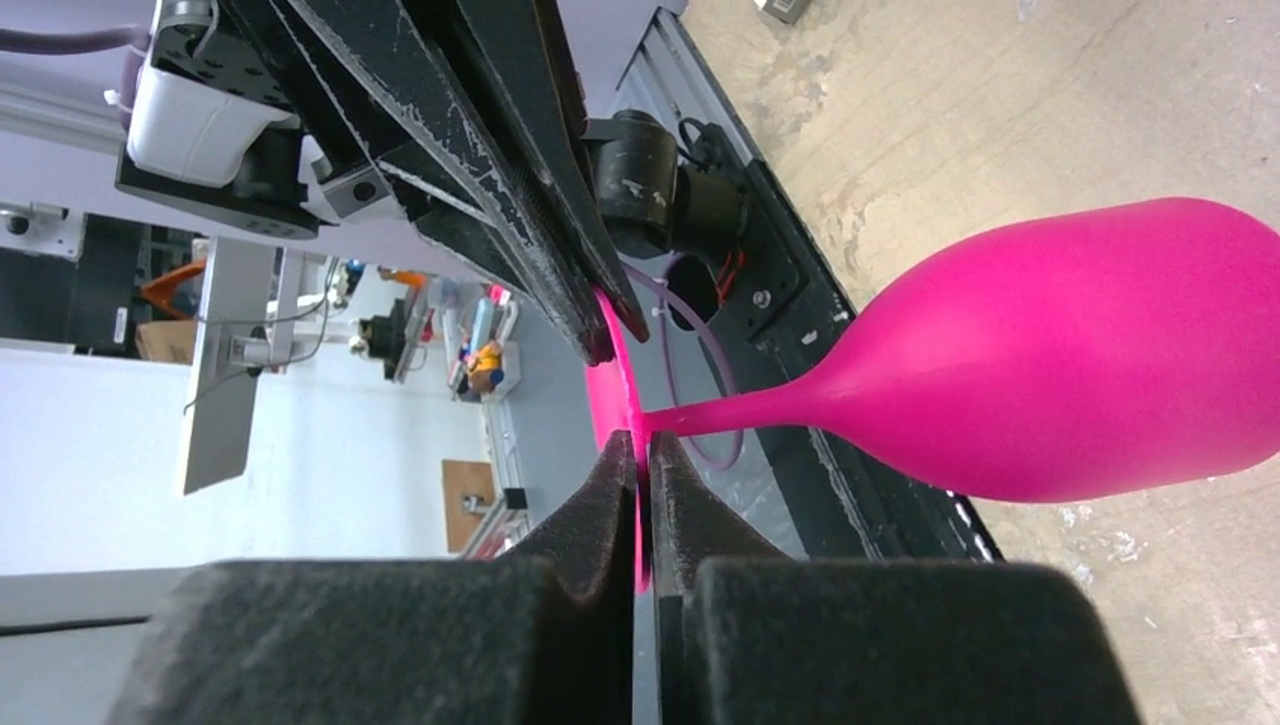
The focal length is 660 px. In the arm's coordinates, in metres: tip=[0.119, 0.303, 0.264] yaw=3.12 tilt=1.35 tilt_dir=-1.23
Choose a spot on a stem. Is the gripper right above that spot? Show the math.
Stem: at (740, 411)
Where the gripper would land: (1145, 485)
Gap right in the picture: about 0.004 m
Gap up in the picture: about 0.008 m
Picture right, in the arm's axes = (cos(yaw), sin(yaw)) = (cos(3.12), sin(3.12)) = (-1.000, 0.022)
Picture up, in the arm's axes = (-sin(yaw), cos(yaw)) = (-0.022, -1.000)
Move = gap right * picture right + gap up * picture up = 0.004 * (-1.000, 0.022) + 0.008 * (-0.022, -1.000) = (-0.004, -0.008) m
Target = tip + move = (0.119, 0.303) + (-0.004, -0.008) = (0.115, 0.295) m
Length of the move = sqrt((-0.004)^2 + (-0.008)^2) = 0.009 m
Lined up (within 0.02 m)? 0.009 < 0.02, so yes
